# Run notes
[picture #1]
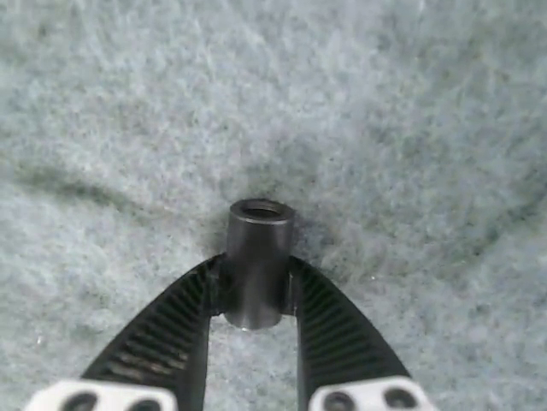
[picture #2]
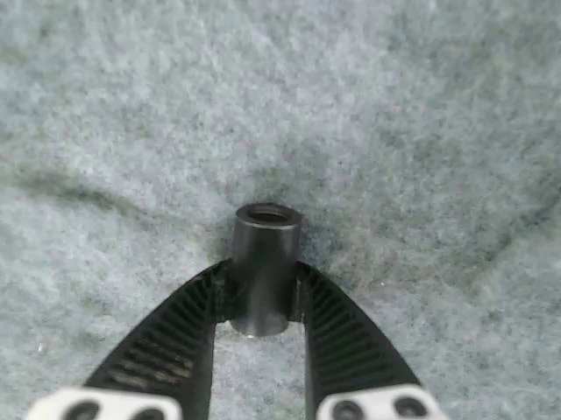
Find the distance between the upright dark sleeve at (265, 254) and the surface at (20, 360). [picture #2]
The Euclidean distance from the upright dark sleeve at (265, 254) to the surface at (20, 360) measures 107 millimetres.
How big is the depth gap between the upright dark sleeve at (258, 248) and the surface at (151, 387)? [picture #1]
The extra depth of the upright dark sleeve at (258, 248) over the surface at (151, 387) is 32 millimetres.
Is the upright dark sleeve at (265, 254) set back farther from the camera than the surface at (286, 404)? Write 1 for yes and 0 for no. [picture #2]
0
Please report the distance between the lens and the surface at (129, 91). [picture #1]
The picture puts the surface at (129, 91) at a depth of 111 millimetres.
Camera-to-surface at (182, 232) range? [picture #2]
The distance from the camera to the surface at (182, 232) is 126 millimetres.
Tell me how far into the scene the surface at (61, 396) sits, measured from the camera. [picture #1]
Relative to the camera, the surface at (61, 396) sits at a depth of 68 millimetres.
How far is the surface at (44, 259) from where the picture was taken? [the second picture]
The surface at (44, 259) is at a depth of 130 millimetres.
